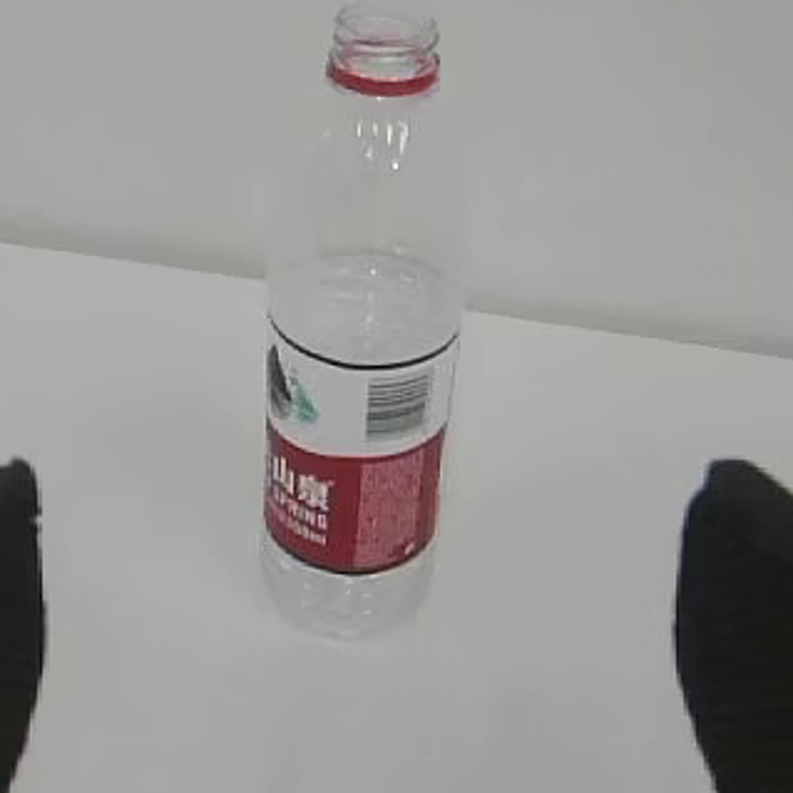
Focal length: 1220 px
1. How wide is the bottle seen at (369, 202) from the gripper's point of view, in millimeters? Roughly is fine.
Approximately 57 millimetres.
